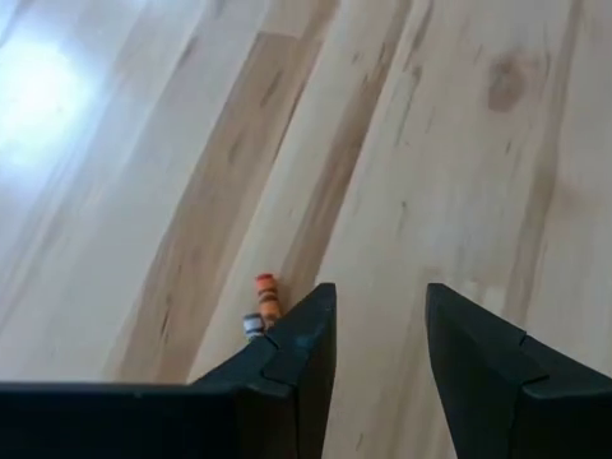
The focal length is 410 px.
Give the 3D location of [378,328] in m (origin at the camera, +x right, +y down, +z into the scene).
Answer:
(0.034, 0.046, 0.190)

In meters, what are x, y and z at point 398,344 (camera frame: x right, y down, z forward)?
(0.043, 0.053, 0.186)

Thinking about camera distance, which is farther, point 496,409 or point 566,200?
point 566,200

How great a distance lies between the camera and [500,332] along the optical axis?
0.237 feet

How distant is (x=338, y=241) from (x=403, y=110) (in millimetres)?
82

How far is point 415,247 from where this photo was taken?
19.8 cm

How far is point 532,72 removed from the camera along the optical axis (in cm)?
21.3

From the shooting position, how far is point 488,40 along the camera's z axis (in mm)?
224

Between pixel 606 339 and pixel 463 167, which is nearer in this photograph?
pixel 606 339

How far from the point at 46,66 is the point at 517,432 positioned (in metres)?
0.339

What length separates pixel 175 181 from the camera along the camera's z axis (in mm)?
240

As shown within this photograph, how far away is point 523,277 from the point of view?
0.182 metres

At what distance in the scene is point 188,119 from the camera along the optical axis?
0.252 metres

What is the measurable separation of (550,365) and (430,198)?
15.0 centimetres

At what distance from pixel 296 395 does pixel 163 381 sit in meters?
0.171

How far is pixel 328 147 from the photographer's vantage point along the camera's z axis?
0.226 meters

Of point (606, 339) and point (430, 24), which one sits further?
point (430, 24)

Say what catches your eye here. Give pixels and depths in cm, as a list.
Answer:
- orange crayon (267, 296): 20.5 cm
